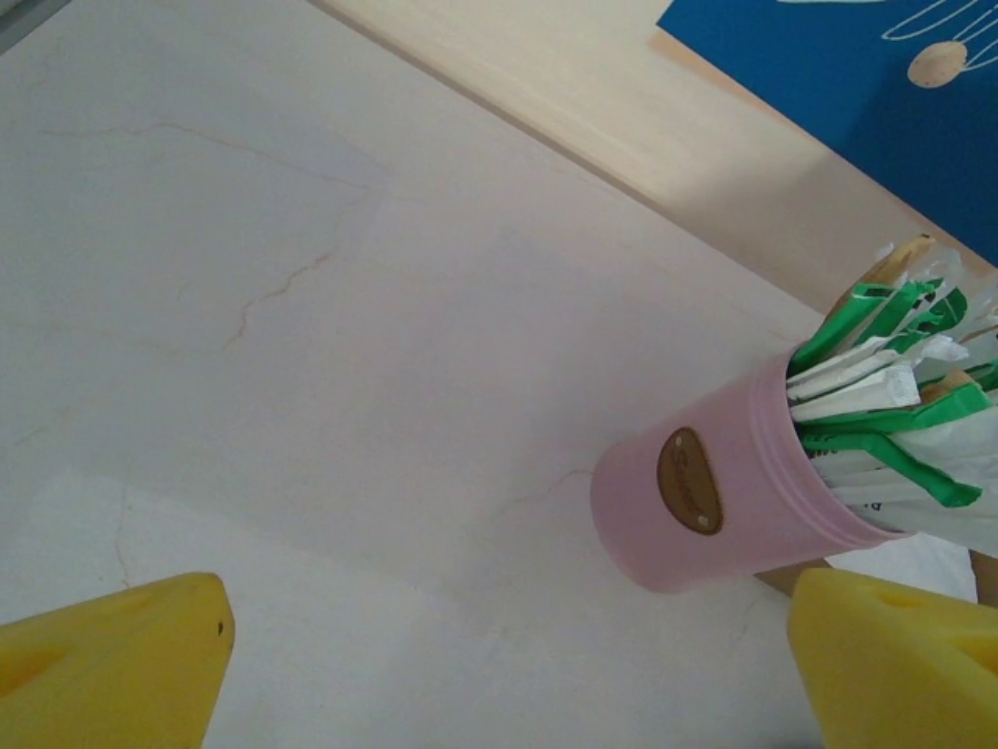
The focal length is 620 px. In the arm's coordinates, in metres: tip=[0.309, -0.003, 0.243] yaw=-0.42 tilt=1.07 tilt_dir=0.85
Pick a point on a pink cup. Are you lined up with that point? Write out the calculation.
Pink cup: pixel (725, 498)
Going straight down, the gripper lands at: (260, 695)
Offset right in the picture ~ 0.190 m
Offset up in the picture ~ 0.088 m
Picture right, in the arm's axes = (cos(yaw), sin(yaw)) = (cos(-0.42), sin(-0.42)) = (0.913, -0.408)
Picture up, in the arm's axes = (-sin(yaw), cos(yaw)) = (0.408, 0.913)
Move = offset right * picture right + offset up * picture up = 0.190 * (0.913, -0.408) + 0.088 * (0.408, 0.913) = (0.209, 0.003) m
Target = tip + move = (0.309, -0.003) + (0.209, 0.003) = (0.518, 0.000) m
Length of the move = sqrt(0.209**2 + 0.003**2) = 0.209 m
Lined up (within 0.02 m)? 0.209 >= 0.02, so no
